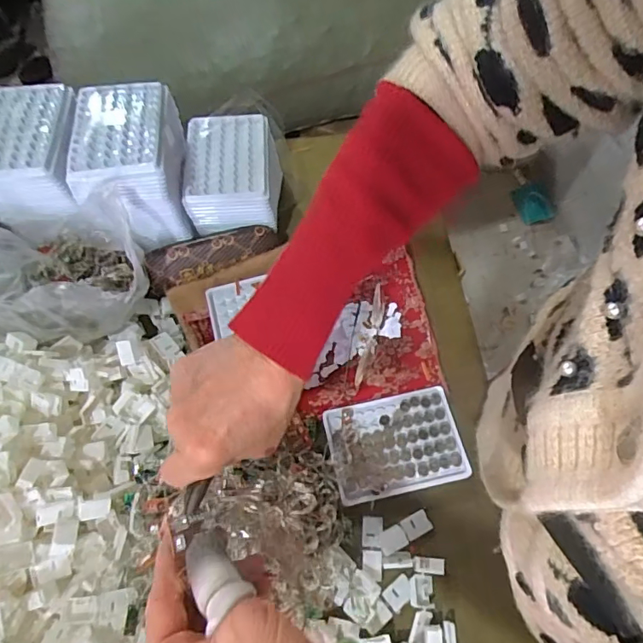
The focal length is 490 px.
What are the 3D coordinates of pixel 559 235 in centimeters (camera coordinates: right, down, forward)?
(69.9, -25.1, 143.3)

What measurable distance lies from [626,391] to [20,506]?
42.7 centimetres

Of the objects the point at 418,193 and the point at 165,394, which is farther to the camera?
the point at 165,394

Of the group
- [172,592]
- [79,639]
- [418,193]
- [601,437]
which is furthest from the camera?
[79,639]

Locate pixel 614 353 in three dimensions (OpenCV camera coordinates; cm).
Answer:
(12.8, 1.4, 21.3)

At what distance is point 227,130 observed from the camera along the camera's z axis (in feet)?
1.803

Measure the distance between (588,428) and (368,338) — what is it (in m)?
0.331

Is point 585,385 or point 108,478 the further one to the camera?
point 108,478

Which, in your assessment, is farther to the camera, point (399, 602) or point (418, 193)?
point (399, 602)

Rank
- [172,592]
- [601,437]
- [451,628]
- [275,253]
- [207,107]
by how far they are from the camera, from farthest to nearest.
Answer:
[207,107]
[275,253]
[451,628]
[172,592]
[601,437]

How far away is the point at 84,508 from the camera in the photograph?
0.401 meters

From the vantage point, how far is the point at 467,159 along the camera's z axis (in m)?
0.311

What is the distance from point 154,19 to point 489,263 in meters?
1.078

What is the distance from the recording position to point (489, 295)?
142.5 centimetres

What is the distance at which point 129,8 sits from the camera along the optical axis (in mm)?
1034

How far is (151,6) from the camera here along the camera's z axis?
103.8cm

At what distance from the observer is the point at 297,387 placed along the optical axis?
0.296 m

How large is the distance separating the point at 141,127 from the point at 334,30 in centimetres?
95.2

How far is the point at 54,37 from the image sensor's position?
106.5cm

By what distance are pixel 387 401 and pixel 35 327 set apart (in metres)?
0.345

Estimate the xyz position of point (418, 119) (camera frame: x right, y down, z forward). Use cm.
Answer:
(5.6, -11.6, 28.1)

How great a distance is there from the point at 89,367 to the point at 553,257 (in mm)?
1336

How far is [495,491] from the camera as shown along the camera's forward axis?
345mm
